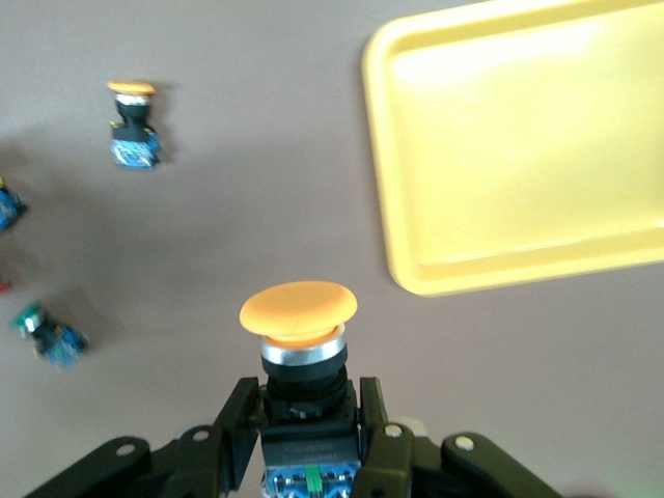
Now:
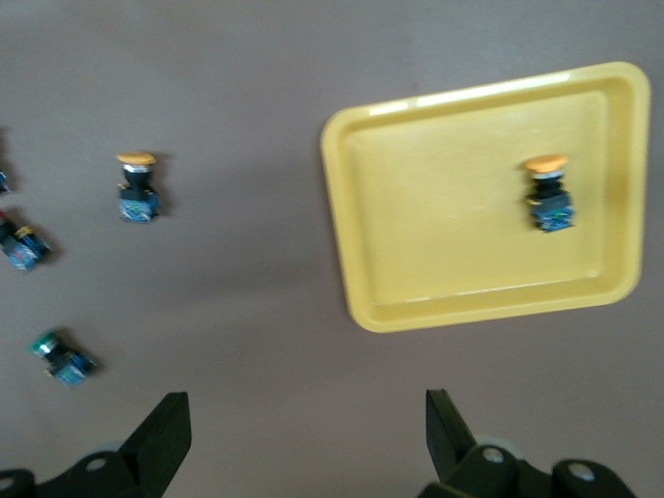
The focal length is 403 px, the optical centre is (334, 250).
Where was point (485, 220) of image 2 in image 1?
[550, 161]
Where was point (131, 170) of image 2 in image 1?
[126, 102]
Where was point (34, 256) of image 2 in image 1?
[8, 216]
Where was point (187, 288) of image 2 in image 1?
[197, 250]
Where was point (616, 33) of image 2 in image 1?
out of view
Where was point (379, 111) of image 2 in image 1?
[435, 23]
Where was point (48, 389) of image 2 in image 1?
[36, 370]
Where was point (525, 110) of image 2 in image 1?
[610, 22]
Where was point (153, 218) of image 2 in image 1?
[154, 165]
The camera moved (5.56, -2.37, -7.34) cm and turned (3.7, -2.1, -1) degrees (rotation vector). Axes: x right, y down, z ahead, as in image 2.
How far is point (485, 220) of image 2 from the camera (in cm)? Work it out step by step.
Match in image 1: (550, 161)
Lens distortion: small
With the camera's turn undone = (550, 161) rotated by (-3.7, 2.1, 1) degrees = (568, 190)
Shift in x = 568 − 485 = 83 px
Pixels from centre = 568 − 334 = 234 px
Depth = (focal length × move right − pixels from centre × move ahead) ÷ shift = (403 × 5.56 − 234 × (-7.34)) ÷ 83 = (2240.68 − (-1717.56)) ÷ 83 = 3958.24 ÷ 83 = 47.7 cm
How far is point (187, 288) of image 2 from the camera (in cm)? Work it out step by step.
Match in image 1: (197, 250)
Lens distortion: small
With the camera's turn undone = (197, 250) rotated by (-3.7, 2.1, 1) degrees = (213, 274)
Shift in x = 213 − 187 = 26 px
Pixels from centre = 213 − 334 = -121 px
Depth = (focal length × move right − pixels from centre × move ahead) ÷ shift = (403 × 5.56 − (-121) × (-7.34)) ÷ 26 = (2240.68 − 888.14) ÷ 26 = 1352.54 ÷ 26 = 52.0 cm
